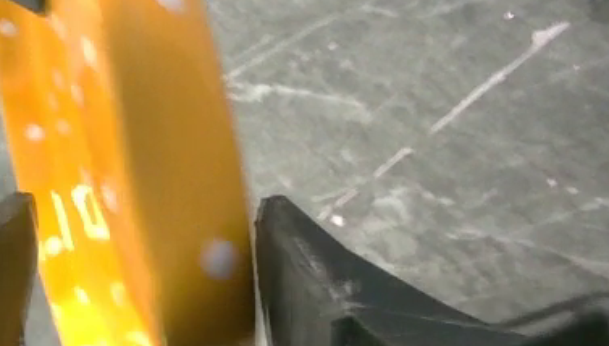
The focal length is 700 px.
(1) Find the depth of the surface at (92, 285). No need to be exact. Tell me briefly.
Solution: About 0.24 metres from the camera.
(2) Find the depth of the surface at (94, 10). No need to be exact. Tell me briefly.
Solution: About 0.11 metres from the camera.
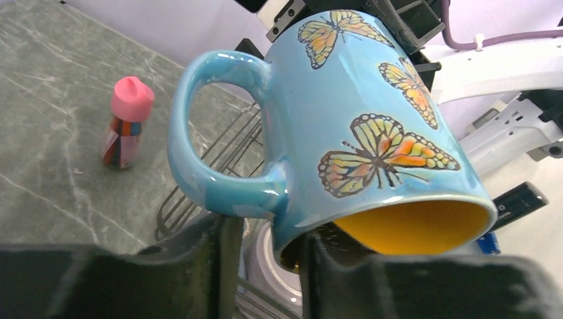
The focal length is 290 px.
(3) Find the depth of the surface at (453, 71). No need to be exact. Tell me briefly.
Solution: About 0.32 metres from the camera.
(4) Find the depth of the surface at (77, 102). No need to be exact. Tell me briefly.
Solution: About 0.42 metres from the camera.
